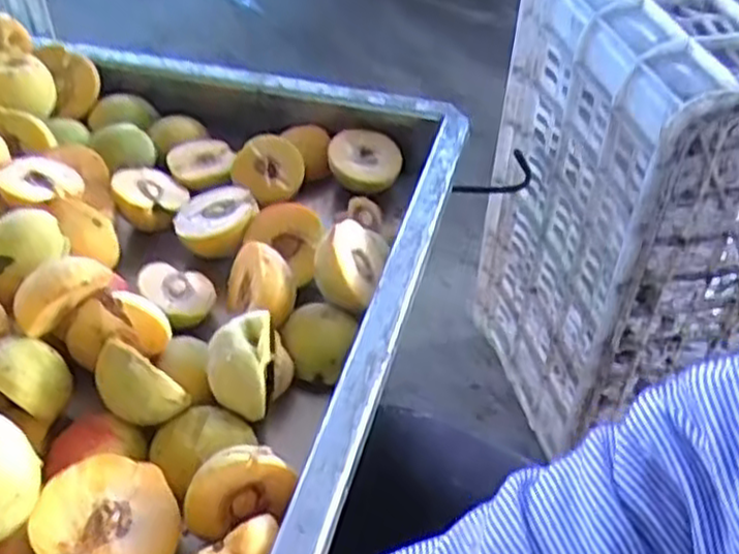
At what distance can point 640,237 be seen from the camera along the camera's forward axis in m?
0.625

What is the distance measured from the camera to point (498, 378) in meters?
1.033

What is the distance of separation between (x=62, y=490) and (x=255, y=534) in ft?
0.338

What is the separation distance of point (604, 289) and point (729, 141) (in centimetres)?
18.8

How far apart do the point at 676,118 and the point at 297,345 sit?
0.315 metres

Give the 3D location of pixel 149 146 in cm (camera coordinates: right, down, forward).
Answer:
(-18.0, -10.7, 63.8)

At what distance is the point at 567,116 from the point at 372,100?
0.685 ft

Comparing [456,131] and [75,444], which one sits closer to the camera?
[75,444]

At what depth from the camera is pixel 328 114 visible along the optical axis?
66.1 cm

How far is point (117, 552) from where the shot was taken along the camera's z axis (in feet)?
1.226

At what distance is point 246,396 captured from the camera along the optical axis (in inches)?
17.32

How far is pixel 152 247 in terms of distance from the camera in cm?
61.2

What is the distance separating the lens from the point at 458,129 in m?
0.614

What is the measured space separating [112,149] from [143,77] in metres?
0.092

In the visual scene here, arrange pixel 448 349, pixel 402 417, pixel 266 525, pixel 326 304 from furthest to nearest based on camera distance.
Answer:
pixel 448 349
pixel 402 417
pixel 326 304
pixel 266 525

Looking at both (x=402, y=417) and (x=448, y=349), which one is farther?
(x=448, y=349)

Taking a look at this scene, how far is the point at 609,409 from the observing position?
802mm

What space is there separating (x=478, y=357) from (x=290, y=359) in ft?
1.968

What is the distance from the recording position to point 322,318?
0.494 meters

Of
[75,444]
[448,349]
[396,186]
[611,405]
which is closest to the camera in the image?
[75,444]

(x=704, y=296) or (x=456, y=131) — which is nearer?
(x=456, y=131)

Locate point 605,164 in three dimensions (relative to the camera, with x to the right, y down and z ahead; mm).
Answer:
(206, -98, 680)

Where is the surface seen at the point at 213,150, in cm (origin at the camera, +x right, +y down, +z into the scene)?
(-12.7, -10.3, 63.2)
